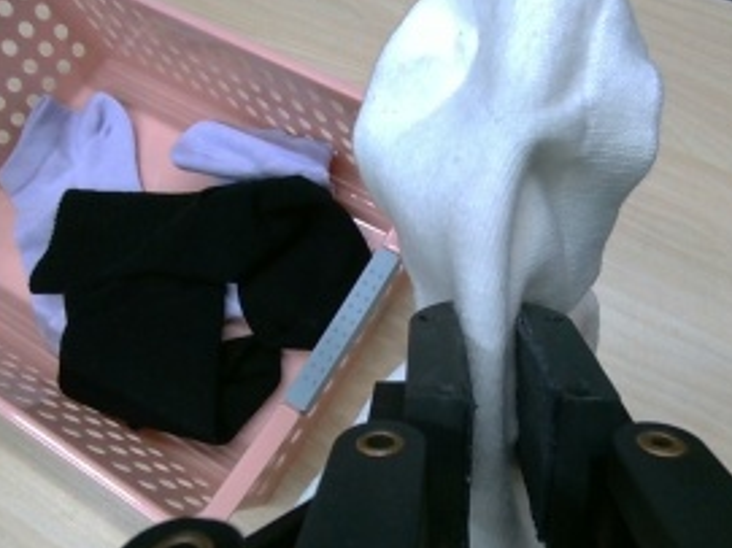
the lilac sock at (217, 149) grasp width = 0.030 metres
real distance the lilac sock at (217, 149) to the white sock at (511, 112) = 0.300 metres
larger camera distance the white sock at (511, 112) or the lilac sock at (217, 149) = the lilac sock
